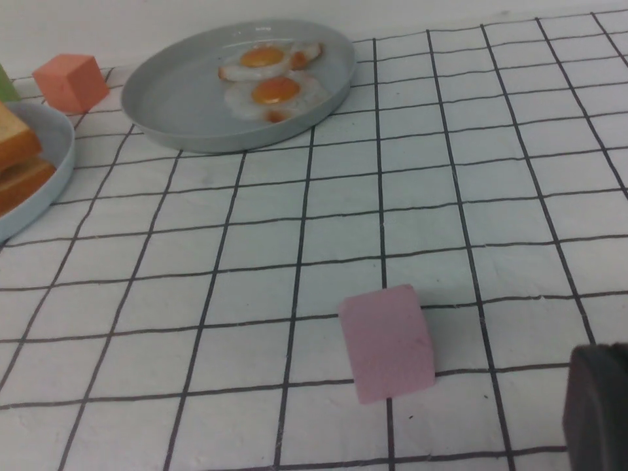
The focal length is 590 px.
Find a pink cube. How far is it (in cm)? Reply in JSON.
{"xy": [387, 343], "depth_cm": 24.5}
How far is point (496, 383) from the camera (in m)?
0.264
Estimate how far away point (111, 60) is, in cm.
55.7
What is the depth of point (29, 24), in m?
0.533
